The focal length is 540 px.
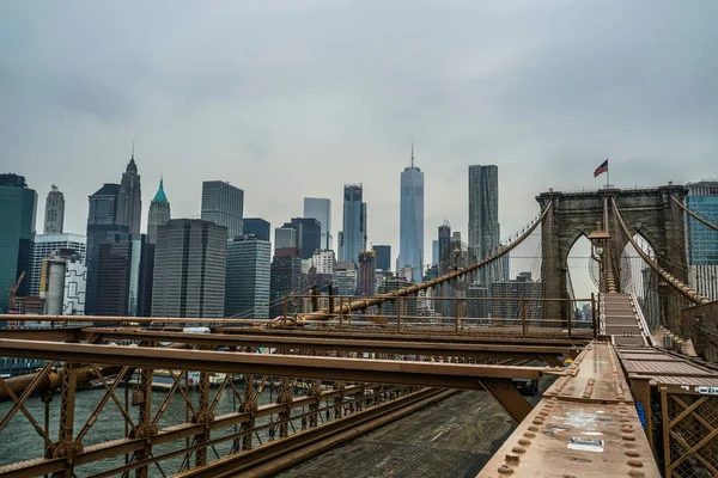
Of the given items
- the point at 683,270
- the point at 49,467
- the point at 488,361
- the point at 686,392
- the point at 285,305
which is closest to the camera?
the point at 686,392

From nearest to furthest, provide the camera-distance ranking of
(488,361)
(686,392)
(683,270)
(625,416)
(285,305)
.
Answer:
1. (625,416)
2. (686,392)
3. (285,305)
4. (488,361)
5. (683,270)

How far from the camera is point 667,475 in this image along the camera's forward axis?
20.7 feet

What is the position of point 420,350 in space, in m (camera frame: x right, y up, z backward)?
(1.29, -2.34, -11.36)

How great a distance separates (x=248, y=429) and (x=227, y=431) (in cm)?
4649

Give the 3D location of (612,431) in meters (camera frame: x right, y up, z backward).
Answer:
(1.45, -1.11, -3.12)

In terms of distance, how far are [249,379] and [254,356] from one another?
980cm

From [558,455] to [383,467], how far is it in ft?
49.6

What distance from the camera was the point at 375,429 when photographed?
2250 cm

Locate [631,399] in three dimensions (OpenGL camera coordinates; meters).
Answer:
(2.11, -1.25, -4.22)

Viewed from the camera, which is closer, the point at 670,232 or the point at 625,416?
the point at 625,416

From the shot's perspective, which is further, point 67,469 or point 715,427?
point 67,469

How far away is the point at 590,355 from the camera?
28.1 ft

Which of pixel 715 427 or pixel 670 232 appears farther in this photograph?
pixel 670 232

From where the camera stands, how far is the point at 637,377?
6.25 m

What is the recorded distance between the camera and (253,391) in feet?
54.6

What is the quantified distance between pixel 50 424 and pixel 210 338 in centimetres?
5601

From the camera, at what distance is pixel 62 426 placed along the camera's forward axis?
10.7 meters

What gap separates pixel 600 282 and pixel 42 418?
63086mm

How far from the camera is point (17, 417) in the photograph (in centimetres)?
6044

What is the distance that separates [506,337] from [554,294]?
41.0 metres

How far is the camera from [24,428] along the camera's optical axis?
190ft

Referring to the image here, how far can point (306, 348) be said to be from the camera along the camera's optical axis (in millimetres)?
11617
